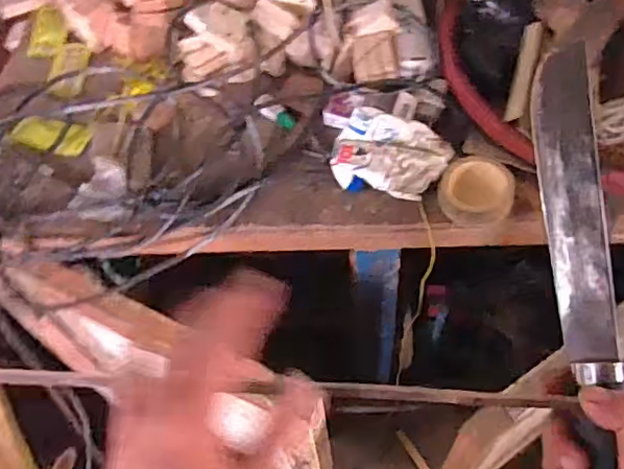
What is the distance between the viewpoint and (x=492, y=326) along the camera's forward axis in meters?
1.080

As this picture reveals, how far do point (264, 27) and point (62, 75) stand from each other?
281mm

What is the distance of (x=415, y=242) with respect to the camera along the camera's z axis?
705mm

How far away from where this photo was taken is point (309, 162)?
0.753m

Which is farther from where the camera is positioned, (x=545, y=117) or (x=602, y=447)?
(x=545, y=117)

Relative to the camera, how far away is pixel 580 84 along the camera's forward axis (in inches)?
14.76

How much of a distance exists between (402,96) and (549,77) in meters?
0.372

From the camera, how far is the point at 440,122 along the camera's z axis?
76.1 cm

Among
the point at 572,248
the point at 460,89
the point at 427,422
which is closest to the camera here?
the point at 572,248

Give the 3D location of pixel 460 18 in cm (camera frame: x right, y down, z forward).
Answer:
(20.2, -29.3, 80.2)

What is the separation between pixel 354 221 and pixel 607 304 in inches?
14.96

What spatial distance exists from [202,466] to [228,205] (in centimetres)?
42.4

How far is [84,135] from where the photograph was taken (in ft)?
2.623

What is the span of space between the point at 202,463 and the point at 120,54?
0.657 m

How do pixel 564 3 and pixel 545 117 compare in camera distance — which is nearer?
pixel 545 117

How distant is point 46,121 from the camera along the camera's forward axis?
774 millimetres

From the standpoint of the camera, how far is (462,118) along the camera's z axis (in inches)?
29.61

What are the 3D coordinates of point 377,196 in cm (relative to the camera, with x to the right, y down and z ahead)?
(7.7, -4.4, 71.4)

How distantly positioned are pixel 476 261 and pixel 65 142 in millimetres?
683

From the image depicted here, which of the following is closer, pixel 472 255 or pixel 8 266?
pixel 8 266

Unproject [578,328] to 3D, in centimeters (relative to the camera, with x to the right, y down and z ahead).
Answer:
(16.3, 5.8, 36.5)

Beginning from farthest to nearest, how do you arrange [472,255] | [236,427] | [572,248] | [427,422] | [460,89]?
[427,422], [472,255], [460,89], [572,248], [236,427]

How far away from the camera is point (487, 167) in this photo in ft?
2.310
